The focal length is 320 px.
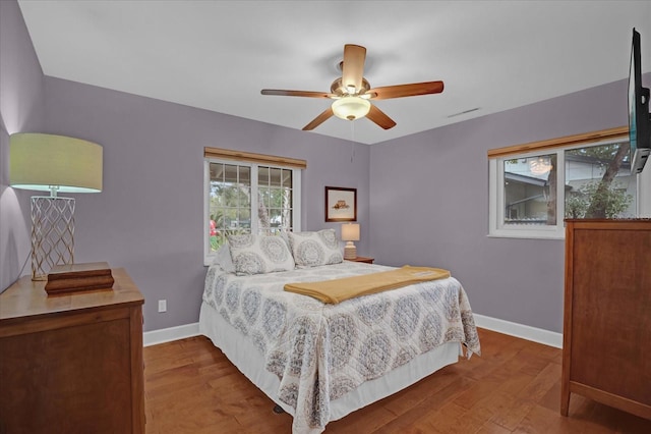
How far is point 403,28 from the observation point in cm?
192

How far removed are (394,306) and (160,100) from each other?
2.87 metres

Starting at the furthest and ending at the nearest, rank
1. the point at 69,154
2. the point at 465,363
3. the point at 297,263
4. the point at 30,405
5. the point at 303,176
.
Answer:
the point at 303,176
the point at 297,263
the point at 465,363
the point at 69,154
the point at 30,405

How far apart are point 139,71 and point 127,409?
7.94 feet

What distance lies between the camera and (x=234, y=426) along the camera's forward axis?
1846mm

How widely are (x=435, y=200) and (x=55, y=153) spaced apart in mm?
3658

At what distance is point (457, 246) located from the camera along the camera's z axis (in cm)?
377

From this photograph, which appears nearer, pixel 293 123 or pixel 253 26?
pixel 253 26

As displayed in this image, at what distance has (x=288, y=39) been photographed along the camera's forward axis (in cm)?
204

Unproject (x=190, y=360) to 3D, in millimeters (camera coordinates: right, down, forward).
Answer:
(-1155, 1225, 2701)

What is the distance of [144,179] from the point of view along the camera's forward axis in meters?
3.00

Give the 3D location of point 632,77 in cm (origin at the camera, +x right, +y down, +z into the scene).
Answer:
(165, -74, 169)

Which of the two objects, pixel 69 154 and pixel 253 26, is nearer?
pixel 69 154

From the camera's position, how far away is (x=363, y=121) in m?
3.74

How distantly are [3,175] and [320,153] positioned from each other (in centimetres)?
324

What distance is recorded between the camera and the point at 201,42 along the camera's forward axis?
2094 mm

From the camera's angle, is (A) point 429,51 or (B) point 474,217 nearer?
(A) point 429,51

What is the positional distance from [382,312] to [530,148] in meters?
2.39

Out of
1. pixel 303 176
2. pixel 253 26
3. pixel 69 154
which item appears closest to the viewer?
pixel 69 154

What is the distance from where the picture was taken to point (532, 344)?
3025mm

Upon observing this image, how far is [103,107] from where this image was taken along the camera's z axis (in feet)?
9.20

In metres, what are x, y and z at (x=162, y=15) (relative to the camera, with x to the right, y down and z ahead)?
(-0.95, -1.17, 1.83)

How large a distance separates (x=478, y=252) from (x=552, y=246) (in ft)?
2.37
